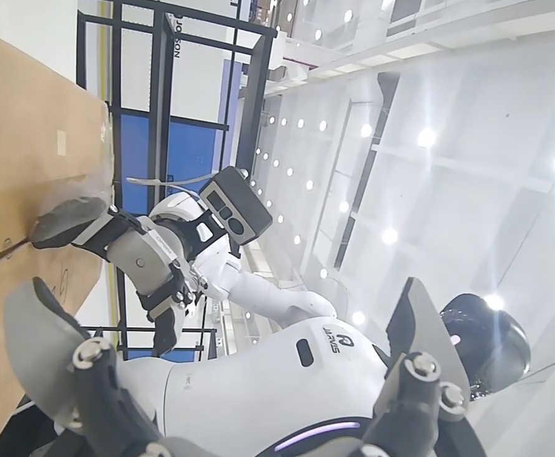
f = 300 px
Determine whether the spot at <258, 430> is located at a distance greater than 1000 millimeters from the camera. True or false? False.
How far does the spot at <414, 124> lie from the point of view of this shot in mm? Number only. 5096
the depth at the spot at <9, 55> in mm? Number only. 161
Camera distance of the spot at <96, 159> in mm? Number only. 340
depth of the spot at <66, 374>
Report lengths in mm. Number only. 72
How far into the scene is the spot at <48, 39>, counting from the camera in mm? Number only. 520
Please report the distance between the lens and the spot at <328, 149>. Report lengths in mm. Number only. 6624
